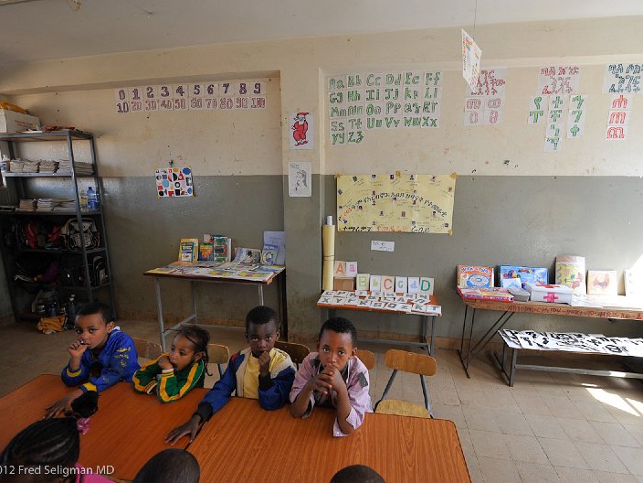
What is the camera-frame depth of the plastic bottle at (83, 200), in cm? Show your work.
Opposite edges: (83, 189), (84, 212)
Physical span parallel to the image plane ≈ 25.7 cm
Span in the image = sqrt((84 - 83)^2 + (212 - 189)^2) = 23 px
Focal length ≈ 300 px
Depth = focal length * physical span / span in the image = 300 * 25.7 / 23 = 335.2 cm
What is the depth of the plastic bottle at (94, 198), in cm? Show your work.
Opposite edges: (91, 186), (93, 211)
Physical span parallel to the image plane ≈ 29.4 cm
Span in the image = sqrt((93 - 91)^2 + (211 - 186)^2) = 25 px
Depth = focal length * physical span / span in the image = 300 * 29.4 / 25 = 352.8 cm
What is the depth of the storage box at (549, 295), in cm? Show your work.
Opposite edges: (526, 289), (573, 292)
Physical span parallel to the image plane ≈ 38.8 cm
Span in the image = sqrt((573 - 526)^2 + (292 - 289)^2) = 47 px
Depth = focal length * physical span / span in the image = 300 * 38.8 / 47 = 247.7 cm
